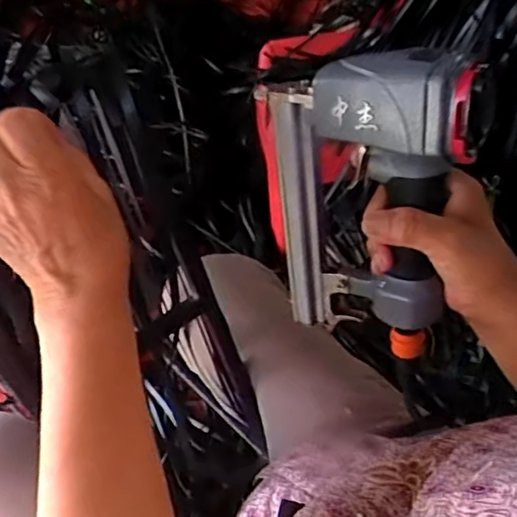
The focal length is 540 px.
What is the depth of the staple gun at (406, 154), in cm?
40.0
